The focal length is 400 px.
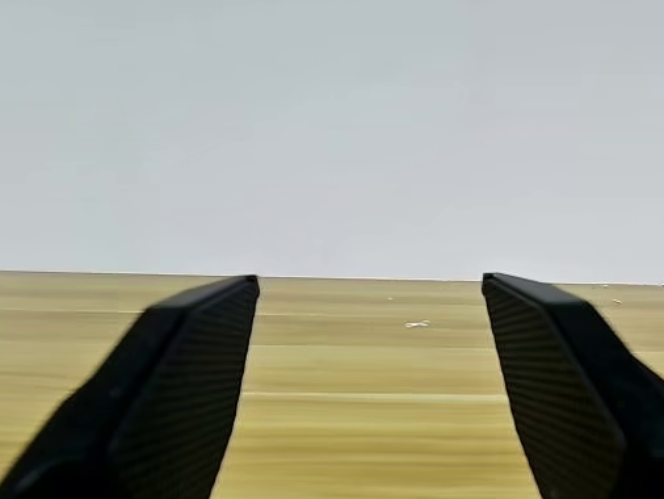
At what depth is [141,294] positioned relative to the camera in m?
0.551

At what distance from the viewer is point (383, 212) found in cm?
60.4

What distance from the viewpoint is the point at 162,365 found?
0.194ft

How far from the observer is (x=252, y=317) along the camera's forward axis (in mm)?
98

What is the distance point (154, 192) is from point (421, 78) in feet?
1.368

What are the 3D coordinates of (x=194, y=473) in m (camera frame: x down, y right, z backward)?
(0.039, -0.024, -0.069)

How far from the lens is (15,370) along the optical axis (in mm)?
341

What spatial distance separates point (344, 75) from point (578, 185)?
0.382 meters

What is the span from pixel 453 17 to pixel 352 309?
16.22 inches

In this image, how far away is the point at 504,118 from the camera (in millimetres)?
577

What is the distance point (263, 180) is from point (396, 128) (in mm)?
208

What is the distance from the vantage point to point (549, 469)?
68 millimetres

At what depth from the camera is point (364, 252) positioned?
2.038 feet

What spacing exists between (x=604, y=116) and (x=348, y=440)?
1.938 feet

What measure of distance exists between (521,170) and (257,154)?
1.275 ft

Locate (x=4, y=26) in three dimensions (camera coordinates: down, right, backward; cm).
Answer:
(-29.8, -44.0, -55.1)

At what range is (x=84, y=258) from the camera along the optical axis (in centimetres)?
62.1

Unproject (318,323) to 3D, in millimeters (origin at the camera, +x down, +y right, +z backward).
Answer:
(88, -16, -465)
